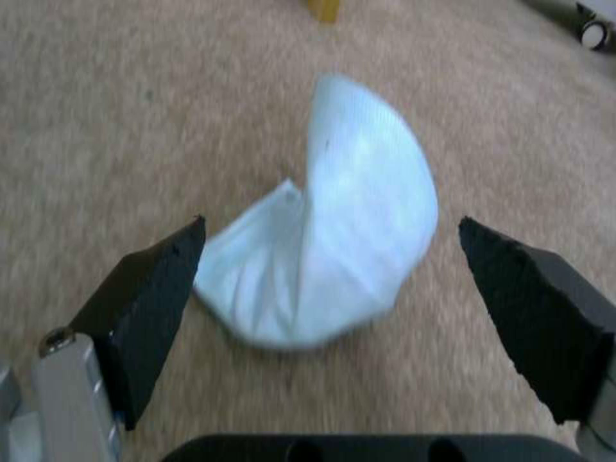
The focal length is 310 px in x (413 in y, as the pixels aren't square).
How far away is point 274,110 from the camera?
0.251m

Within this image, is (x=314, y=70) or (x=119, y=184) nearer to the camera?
(x=119, y=184)

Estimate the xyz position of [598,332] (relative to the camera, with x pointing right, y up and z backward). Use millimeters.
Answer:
(65, -17, -70)

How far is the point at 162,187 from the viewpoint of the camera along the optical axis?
178 millimetres

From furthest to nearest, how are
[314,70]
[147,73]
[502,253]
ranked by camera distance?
[314,70] > [147,73] > [502,253]

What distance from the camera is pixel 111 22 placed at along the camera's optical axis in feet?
0.834

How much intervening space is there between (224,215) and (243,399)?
0.081 m

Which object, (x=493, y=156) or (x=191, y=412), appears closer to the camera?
(x=191, y=412)

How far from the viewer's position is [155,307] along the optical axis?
0.086 m

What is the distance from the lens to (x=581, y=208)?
302 millimetres

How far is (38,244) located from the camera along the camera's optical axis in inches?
5.57

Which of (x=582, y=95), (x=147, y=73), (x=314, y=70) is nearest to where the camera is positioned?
(x=147, y=73)

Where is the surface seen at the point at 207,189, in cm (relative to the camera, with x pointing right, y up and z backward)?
(-6.1, 1.8, -18.7)

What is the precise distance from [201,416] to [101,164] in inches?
4.87

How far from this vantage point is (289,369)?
0.467ft

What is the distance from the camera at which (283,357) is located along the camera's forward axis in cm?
14.4

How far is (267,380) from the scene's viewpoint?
137 millimetres

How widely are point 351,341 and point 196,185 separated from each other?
0.113 m

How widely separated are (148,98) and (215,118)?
4.6cm

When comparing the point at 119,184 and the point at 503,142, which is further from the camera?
the point at 503,142

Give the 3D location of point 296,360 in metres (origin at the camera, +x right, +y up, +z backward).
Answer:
(-0.006, -0.046, -0.145)

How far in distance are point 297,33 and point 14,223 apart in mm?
286

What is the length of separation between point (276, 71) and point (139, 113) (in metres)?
0.126
